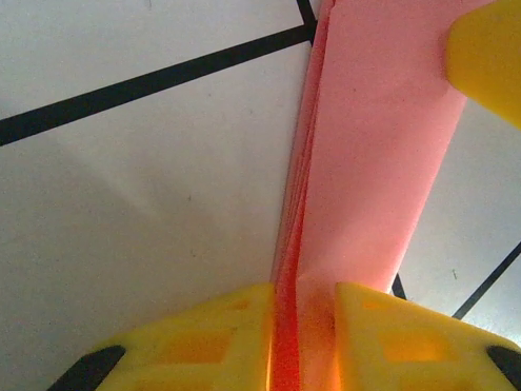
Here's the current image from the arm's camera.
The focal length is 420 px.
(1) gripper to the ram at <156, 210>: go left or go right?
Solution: ram not found
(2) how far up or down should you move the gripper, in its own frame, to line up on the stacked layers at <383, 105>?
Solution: up 0.036 meters
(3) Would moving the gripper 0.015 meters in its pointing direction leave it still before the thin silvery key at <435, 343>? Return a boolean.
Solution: not in the image
